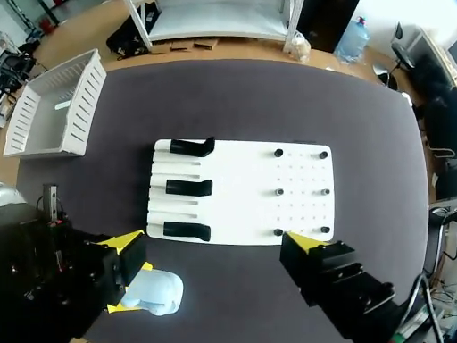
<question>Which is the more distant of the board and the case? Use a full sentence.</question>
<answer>Out of the board and the case, the one further from the camera is the board.</answer>
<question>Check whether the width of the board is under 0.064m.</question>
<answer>no</answer>
